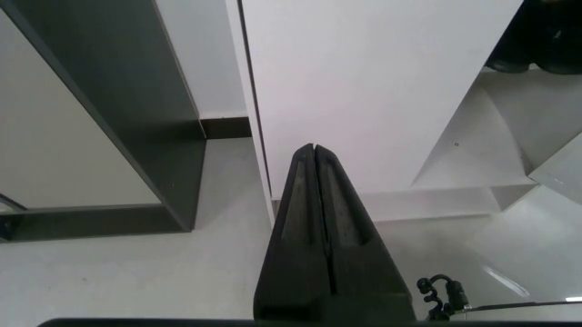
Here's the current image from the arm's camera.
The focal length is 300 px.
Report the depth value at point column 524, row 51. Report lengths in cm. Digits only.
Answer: 34.5
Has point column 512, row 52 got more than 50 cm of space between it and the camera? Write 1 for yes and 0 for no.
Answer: 0
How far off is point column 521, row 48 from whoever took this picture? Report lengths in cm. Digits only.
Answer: 34.7
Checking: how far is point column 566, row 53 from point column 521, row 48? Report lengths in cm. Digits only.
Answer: 4.5
